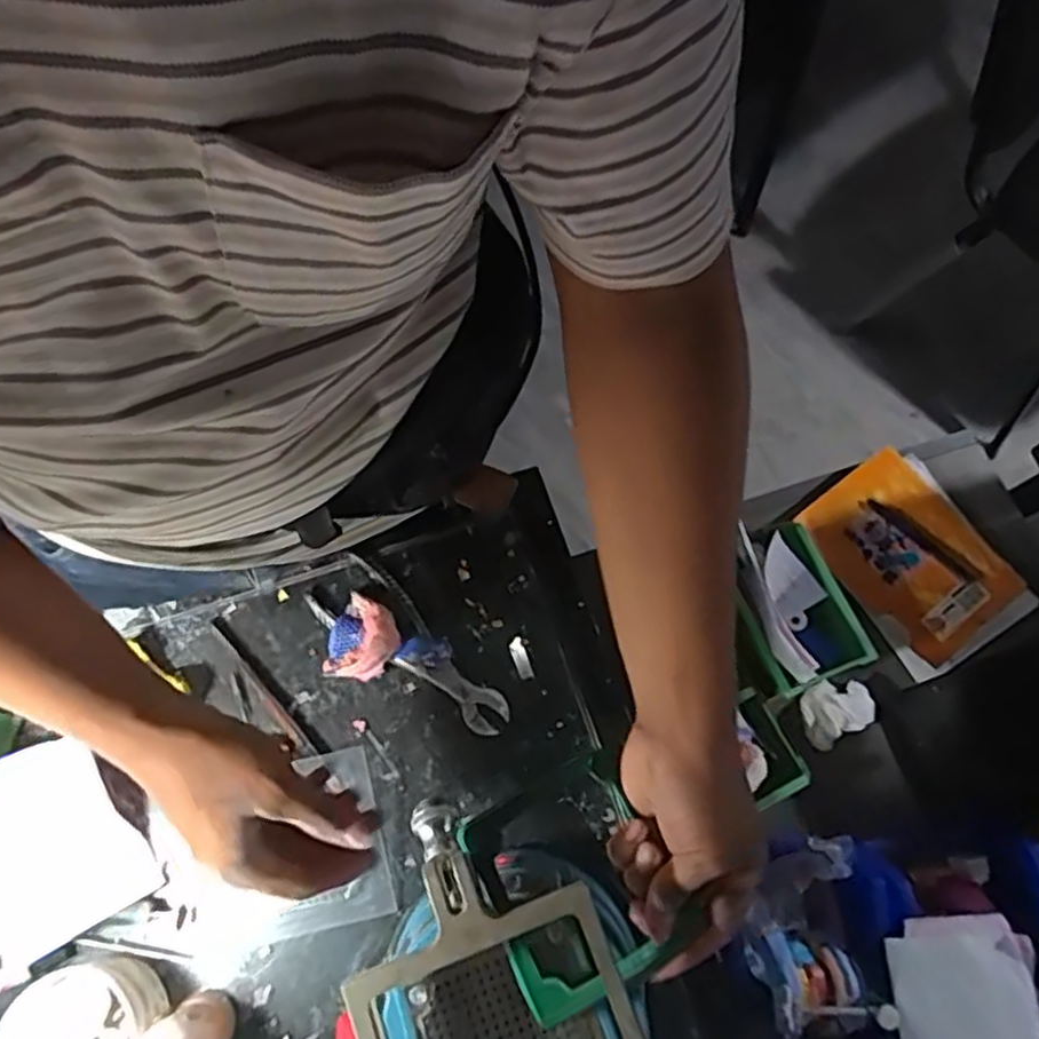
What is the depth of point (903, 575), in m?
0.843
